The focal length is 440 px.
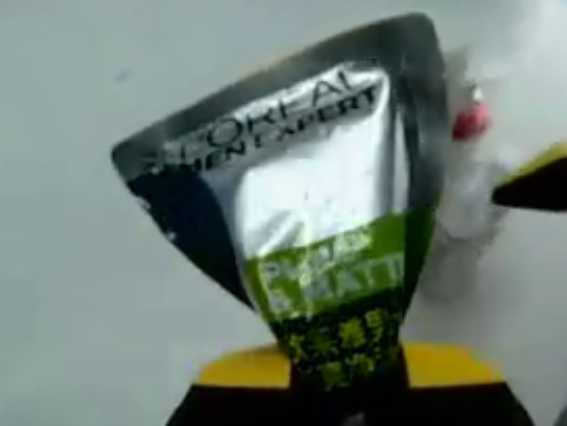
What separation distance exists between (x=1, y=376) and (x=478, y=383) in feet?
1.149

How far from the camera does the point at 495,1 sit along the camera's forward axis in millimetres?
750

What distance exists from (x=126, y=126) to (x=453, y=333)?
1.291 ft

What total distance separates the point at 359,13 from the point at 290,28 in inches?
5.14

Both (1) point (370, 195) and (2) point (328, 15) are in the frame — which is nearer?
(1) point (370, 195)

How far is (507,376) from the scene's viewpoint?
0.289m

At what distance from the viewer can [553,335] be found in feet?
0.999

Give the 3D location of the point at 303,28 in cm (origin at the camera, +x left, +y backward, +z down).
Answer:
(-2.6, -62.4, -27.5)

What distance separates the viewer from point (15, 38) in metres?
0.630

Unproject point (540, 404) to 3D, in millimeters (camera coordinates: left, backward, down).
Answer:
(-182, -269, 152)

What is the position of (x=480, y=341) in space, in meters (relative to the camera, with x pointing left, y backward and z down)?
(-0.147, -0.309, 0.104)

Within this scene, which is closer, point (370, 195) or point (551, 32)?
point (370, 195)

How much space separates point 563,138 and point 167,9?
0.642 meters

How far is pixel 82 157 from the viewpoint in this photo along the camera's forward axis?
44.1 centimetres

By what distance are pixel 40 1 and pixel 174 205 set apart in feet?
2.943

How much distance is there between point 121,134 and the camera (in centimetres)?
46.5

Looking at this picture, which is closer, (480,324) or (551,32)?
(480,324)

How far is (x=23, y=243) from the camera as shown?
369mm

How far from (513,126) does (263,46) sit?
35.2 centimetres

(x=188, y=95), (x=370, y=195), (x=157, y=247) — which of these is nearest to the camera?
(x=370, y=195)

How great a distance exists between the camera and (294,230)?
0.096 meters

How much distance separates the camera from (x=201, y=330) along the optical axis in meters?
0.325

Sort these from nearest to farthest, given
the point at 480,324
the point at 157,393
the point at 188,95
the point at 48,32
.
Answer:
the point at 157,393 < the point at 480,324 < the point at 188,95 < the point at 48,32
